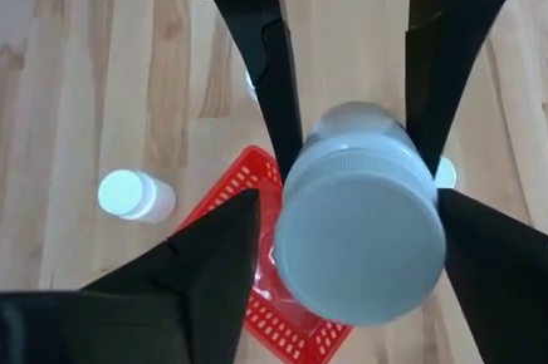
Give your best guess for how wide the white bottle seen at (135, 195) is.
I'd put it at 39 millimeters.

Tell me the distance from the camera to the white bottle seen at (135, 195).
I'd estimate 318 millimeters.

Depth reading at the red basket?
It's 335 millimeters away.

